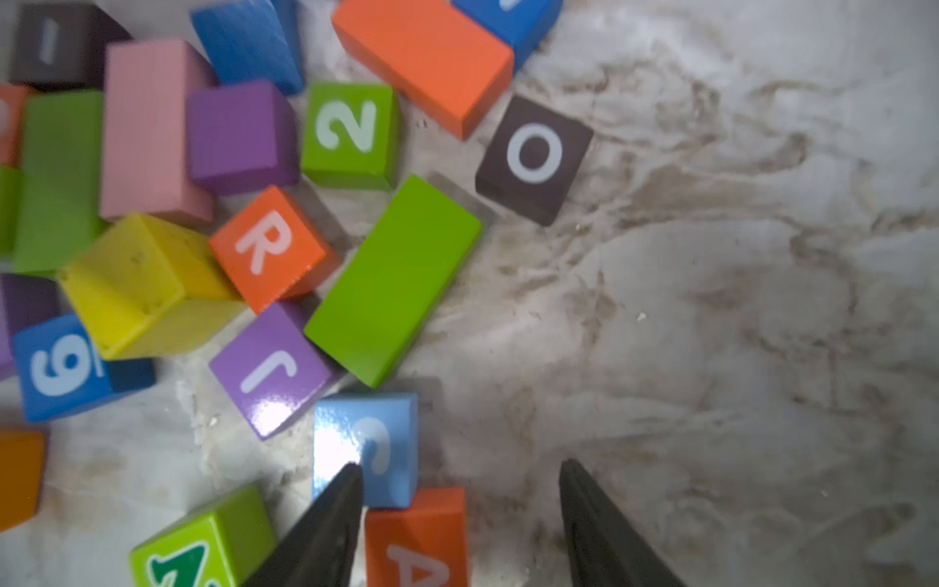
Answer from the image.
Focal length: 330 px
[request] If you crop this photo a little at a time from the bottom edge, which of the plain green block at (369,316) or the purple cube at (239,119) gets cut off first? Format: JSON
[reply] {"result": "the plain green block"}
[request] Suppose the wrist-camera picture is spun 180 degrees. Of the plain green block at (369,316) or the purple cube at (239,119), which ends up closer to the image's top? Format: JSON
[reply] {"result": "the plain green block"}
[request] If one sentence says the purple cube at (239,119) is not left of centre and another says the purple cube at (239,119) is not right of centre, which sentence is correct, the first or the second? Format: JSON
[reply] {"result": "the second"}
